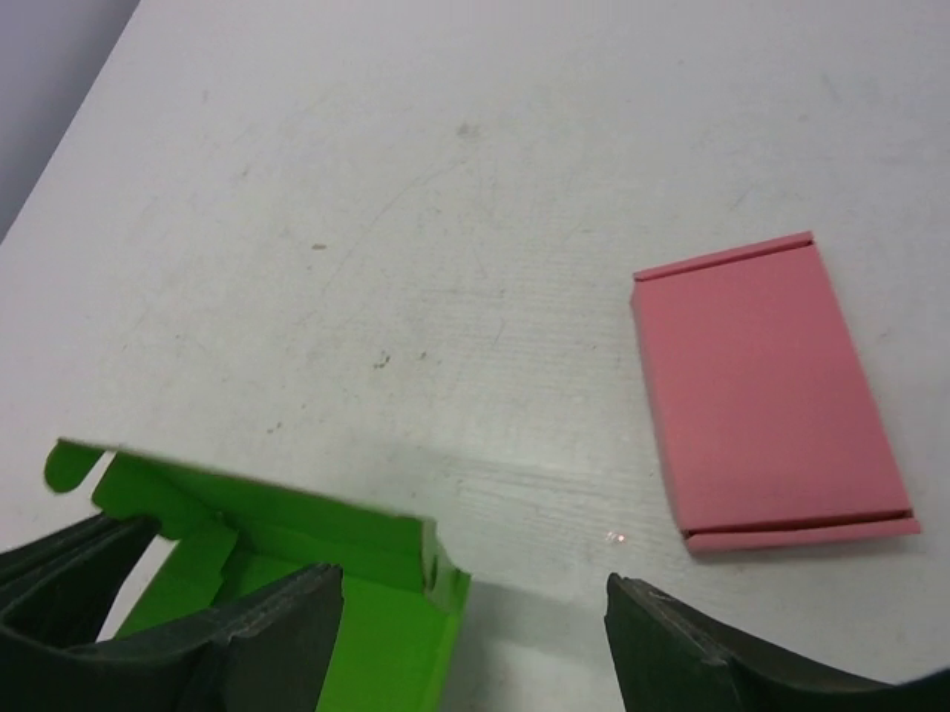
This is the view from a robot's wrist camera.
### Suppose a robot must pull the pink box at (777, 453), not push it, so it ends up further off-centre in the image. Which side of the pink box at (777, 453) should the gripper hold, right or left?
Right.

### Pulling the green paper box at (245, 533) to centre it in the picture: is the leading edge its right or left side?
Right.

